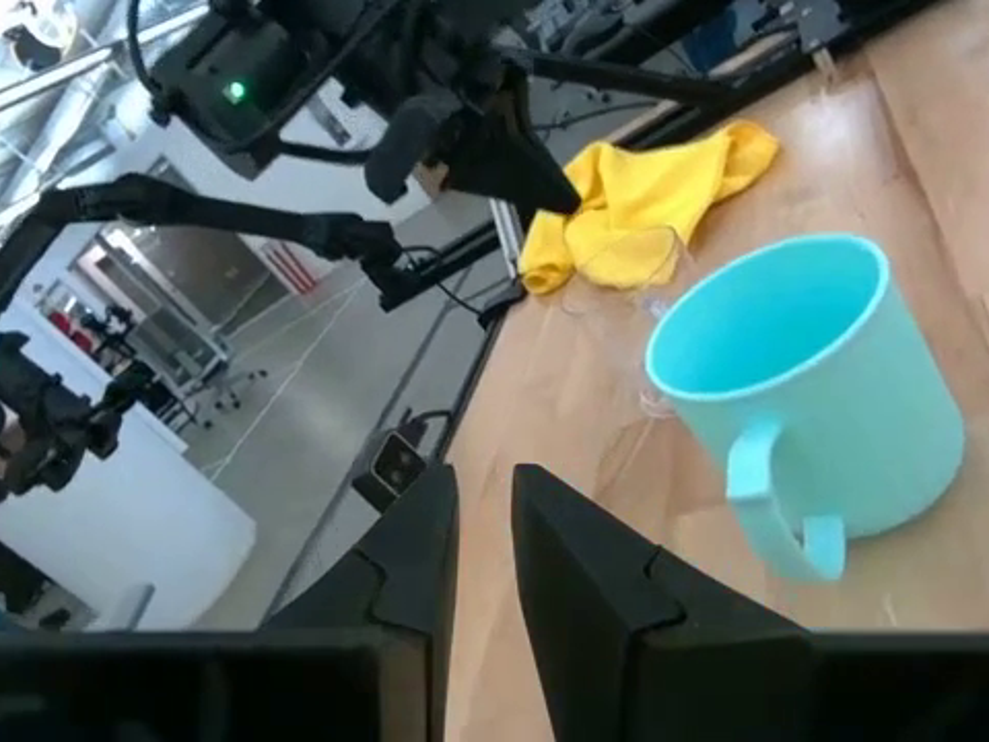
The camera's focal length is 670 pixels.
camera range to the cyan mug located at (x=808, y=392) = 21.0 cm.
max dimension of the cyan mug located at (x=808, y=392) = 11.5 cm.
